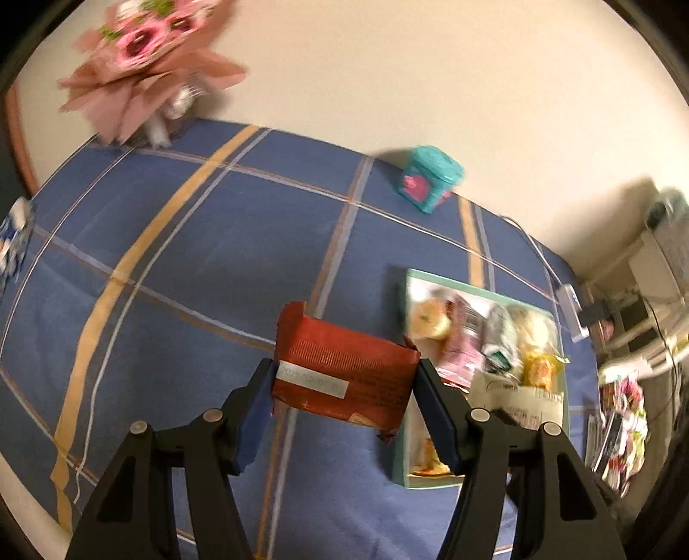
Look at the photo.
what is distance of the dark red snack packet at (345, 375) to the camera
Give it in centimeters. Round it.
Approximately 11 cm.
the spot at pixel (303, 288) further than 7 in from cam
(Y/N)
Y.
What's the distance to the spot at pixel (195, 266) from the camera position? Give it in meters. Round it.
Approximately 0.26 m.
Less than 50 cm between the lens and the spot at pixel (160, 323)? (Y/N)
Y.
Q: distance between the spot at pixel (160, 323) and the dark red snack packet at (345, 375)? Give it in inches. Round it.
Approximately 8 in.
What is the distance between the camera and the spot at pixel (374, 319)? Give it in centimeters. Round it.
Approximately 29 cm.
